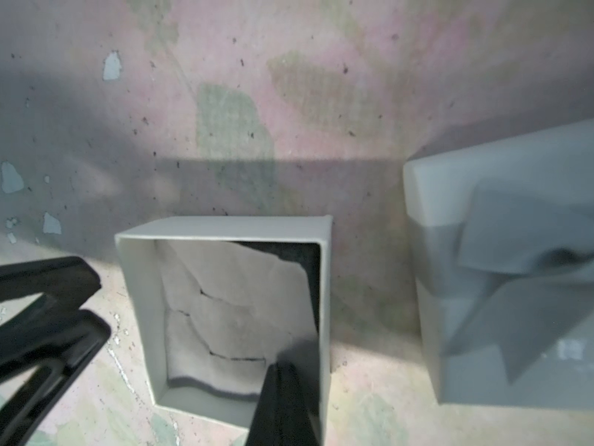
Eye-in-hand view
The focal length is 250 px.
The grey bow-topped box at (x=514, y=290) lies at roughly 2.6 inches from the camera.
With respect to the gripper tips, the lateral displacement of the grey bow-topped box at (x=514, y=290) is 2.5 inches to the right.
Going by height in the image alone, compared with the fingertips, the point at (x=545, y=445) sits lower.
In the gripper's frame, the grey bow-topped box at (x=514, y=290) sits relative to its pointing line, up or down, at 1.8 inches up.
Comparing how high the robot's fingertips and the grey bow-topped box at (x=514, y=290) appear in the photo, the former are lower.
